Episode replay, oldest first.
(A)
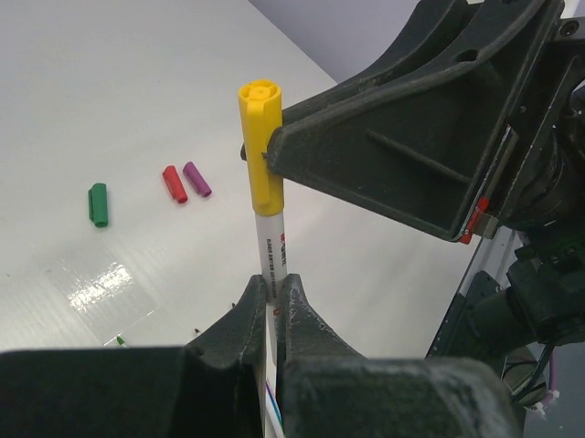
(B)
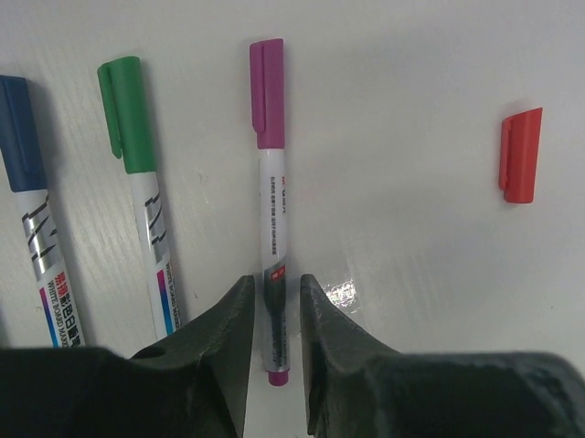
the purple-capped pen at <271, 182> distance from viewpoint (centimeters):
14.0
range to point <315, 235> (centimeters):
15.4
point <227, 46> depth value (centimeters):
13.7
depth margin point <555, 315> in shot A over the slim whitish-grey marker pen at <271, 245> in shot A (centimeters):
19.8
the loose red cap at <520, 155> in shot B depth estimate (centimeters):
15.5
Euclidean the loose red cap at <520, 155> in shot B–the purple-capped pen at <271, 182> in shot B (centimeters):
11.1
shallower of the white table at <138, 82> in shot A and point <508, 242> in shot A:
white table at <138, 82> in shot A
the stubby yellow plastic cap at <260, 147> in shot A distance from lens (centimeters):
10.6
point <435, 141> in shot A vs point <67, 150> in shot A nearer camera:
point <435, 141> in shot A
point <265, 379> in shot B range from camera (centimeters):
15.9
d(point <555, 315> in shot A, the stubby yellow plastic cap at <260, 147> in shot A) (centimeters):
34.7
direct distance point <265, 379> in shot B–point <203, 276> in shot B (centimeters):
5.5
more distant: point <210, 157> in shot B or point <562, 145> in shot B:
point <562, 145> in shot B
